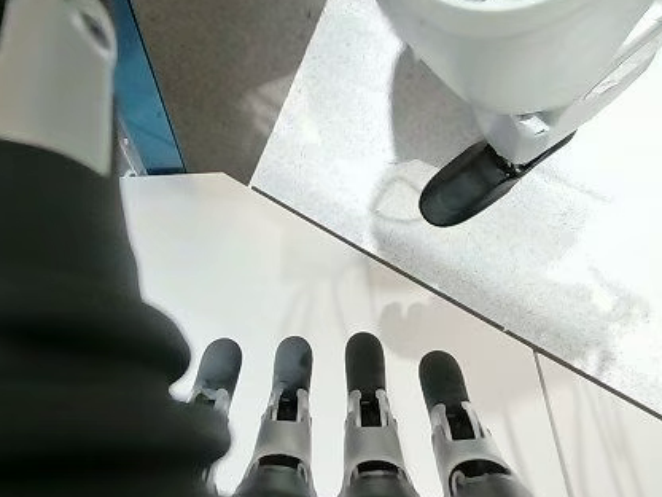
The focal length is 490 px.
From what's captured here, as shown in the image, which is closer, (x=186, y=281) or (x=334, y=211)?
(x=186, y=281)

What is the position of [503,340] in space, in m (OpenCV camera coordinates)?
(0.163, 0.087, 0.484)

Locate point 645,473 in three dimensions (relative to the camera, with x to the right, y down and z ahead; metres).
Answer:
(0.219, 0.158, 0.367)

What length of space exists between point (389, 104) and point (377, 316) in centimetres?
30.7

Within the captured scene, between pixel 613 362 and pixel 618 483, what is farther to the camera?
pixel 613 362

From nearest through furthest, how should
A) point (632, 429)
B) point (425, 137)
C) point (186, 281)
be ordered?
point (186, 281), point (632, 429), point (425, 137)

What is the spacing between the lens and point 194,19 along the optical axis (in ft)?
2.19

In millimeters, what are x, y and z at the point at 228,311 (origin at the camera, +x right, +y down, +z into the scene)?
(-62, 38, 296)

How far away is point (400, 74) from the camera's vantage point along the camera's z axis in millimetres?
593

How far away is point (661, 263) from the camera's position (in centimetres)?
55.8

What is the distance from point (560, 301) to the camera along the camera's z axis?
23.31 inches

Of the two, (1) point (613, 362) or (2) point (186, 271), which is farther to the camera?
(1) point (613, 362)

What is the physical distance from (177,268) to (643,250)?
1.622 feet

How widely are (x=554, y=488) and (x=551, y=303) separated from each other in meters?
0.34

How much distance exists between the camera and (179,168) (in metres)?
0.51

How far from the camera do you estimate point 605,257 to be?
1.869ft

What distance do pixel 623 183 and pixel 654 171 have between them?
2.9cm

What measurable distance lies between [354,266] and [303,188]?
21.0 cm

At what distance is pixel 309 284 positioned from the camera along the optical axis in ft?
1.29

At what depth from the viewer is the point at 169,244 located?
0.34 metres

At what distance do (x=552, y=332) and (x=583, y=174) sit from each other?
0.18 m

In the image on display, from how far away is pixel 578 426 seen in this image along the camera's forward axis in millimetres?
388

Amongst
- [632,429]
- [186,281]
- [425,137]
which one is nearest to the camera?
[186,281]
